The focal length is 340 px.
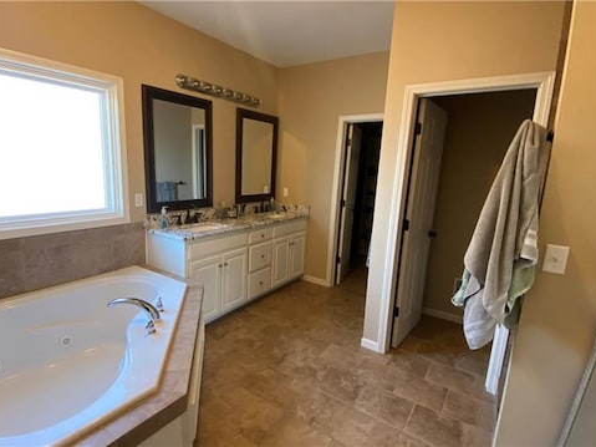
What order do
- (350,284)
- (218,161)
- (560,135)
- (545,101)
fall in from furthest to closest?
(350,284) > (218,161) > (545,101) > (560,135)

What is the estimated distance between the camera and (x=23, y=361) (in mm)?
1970

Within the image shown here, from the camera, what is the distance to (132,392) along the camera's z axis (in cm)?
134

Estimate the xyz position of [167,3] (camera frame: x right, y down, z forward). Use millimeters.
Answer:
(-1010, -1691, 2518)

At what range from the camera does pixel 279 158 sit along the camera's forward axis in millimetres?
4271

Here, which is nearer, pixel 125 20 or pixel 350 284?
pixel 125 20

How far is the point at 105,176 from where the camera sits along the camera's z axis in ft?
8.35

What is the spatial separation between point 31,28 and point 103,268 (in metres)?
1.66

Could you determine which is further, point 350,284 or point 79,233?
point 350,284

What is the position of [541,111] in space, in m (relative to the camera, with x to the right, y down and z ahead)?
(1.40, -0.65, 2.06)

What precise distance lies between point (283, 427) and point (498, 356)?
4.89 feet

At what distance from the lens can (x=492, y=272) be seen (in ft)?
5.01

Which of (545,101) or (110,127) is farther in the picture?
(110,127)

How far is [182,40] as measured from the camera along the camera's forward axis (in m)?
2.88

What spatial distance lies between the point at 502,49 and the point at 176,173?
2.60 m

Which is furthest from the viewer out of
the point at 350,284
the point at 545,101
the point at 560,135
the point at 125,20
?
the point at 350,284

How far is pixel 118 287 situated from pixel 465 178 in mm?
3092

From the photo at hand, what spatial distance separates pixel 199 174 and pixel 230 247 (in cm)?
81

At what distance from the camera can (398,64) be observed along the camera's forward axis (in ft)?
7.71

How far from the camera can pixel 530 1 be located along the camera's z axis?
1998 millimetres

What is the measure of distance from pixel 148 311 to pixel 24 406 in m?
0.82

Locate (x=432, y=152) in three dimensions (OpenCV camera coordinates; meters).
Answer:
(1.08, -0.57, 2.82)

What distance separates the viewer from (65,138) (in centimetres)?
235
